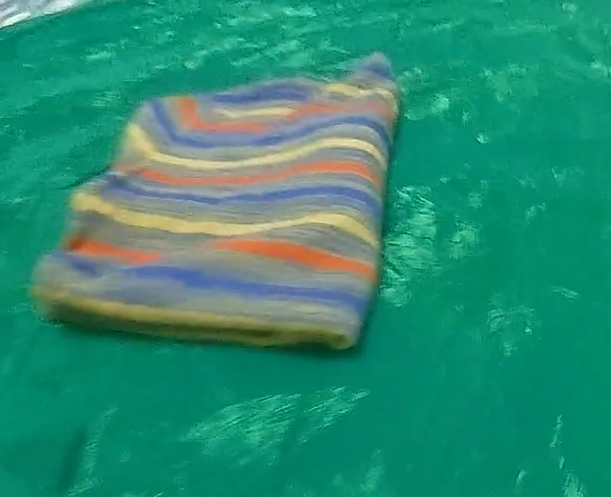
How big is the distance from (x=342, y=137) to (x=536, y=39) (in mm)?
356

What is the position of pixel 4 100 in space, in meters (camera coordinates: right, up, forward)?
(-0.412, 0.226, 0.666)

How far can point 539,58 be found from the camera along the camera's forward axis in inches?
21.59

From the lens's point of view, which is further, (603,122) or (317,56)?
(317,56)

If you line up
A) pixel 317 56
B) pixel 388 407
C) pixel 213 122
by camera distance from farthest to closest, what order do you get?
pixel 317 56 > pixel 213 122 > pixel 388 407

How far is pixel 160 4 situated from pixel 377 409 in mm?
956

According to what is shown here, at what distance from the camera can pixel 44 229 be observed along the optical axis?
39.3cm

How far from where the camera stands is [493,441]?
0.744 ft

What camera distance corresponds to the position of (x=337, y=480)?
22.0cm

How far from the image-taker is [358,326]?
279 millimetres

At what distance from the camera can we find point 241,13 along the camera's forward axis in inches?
31.41

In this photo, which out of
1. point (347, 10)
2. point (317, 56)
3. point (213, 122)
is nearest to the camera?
point (213, 122)

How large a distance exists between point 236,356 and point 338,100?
273mm

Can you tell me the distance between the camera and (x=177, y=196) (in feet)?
1.262

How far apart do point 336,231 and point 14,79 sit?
0.675 m

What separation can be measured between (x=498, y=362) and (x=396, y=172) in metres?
0.176

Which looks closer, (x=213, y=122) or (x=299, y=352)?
(x=299, y=352)

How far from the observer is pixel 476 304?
29.0 centimetres

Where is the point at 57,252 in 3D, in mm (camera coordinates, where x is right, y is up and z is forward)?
(-161, 2, 332)

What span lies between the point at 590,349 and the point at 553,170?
169 mm

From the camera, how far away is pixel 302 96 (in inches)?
19.02

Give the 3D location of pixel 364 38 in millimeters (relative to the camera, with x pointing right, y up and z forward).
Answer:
(72, 256, 626)
